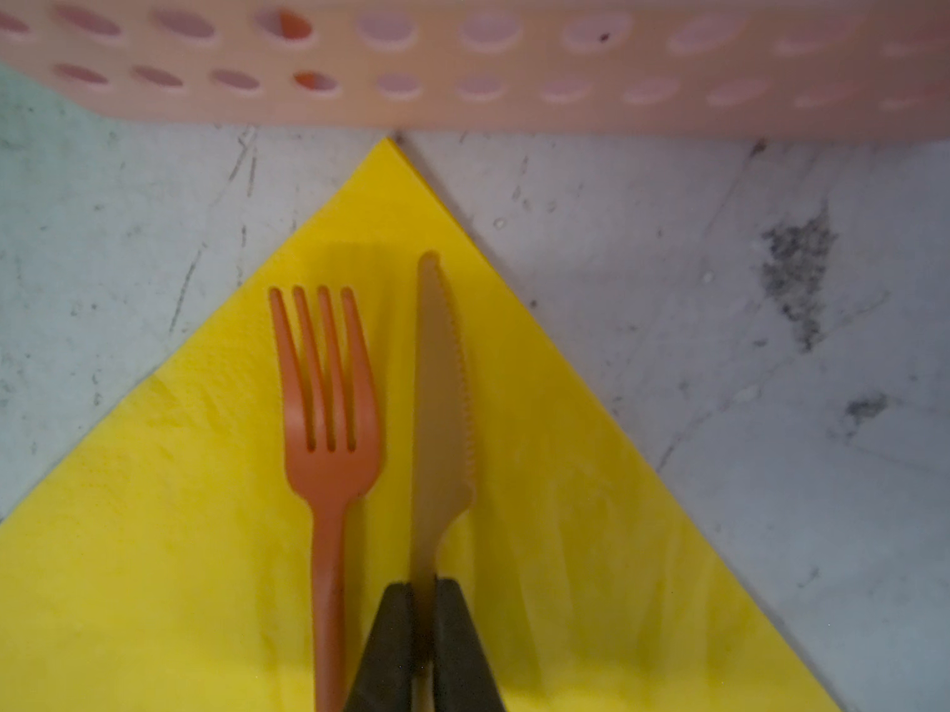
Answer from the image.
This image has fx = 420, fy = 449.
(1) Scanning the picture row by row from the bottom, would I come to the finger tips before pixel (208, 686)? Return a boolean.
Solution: false
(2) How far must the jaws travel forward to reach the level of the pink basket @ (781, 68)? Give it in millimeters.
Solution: 14 millimetres
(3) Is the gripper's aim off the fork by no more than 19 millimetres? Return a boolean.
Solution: false
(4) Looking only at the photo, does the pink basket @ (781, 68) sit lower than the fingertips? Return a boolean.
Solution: false
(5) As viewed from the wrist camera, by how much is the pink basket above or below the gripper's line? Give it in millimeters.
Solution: 96 millimetres up
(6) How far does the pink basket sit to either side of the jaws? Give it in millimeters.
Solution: 57 millimetres to the right
